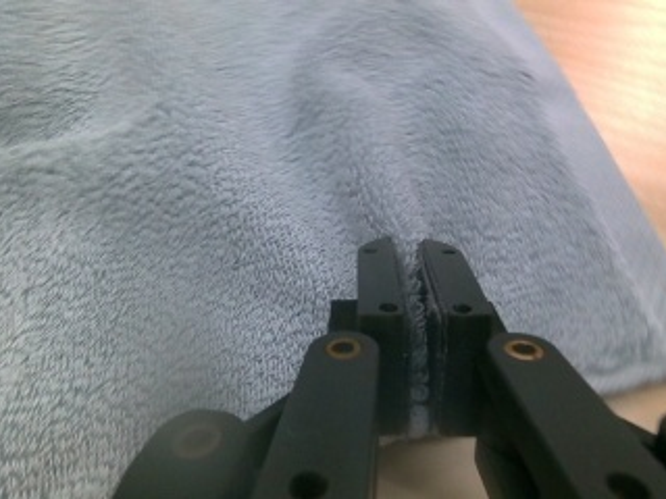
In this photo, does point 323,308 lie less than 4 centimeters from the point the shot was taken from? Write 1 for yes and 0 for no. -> 0
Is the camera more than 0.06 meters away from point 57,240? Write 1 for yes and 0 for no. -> 1
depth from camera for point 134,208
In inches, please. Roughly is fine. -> 5 inches
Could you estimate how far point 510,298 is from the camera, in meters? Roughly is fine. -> 0.10 meters
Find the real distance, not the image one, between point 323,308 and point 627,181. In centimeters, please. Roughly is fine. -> 11 centimeters
